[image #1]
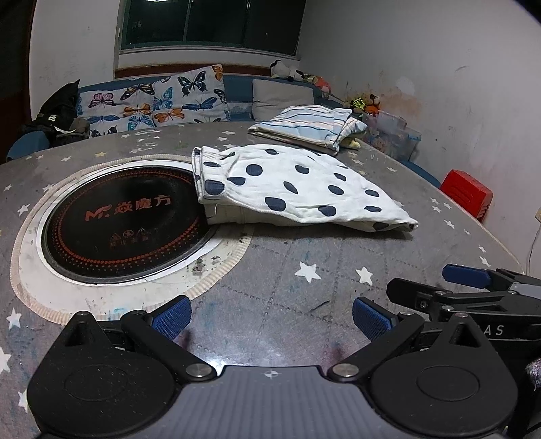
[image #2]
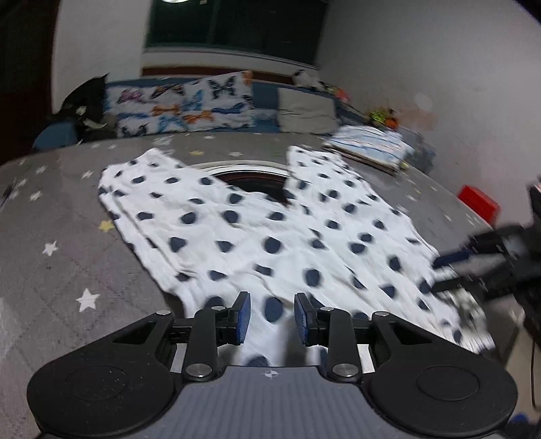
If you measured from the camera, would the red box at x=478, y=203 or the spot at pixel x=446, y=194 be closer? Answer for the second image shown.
The spot at pixel x=446, y=194.
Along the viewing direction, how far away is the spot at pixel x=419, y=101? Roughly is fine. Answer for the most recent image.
1625 millimetres.
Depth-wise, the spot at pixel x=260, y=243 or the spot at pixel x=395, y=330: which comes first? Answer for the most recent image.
The spot at pixel x=395, y=330.
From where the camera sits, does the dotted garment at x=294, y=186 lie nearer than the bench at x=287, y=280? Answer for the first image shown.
No.
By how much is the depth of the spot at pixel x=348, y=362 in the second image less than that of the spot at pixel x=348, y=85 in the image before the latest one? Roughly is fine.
1953 millimetres.
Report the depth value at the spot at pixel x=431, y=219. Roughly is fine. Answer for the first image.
357 millimetres.
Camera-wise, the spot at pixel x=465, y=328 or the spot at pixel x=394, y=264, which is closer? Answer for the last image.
The spot at pixel x=465, y=328.
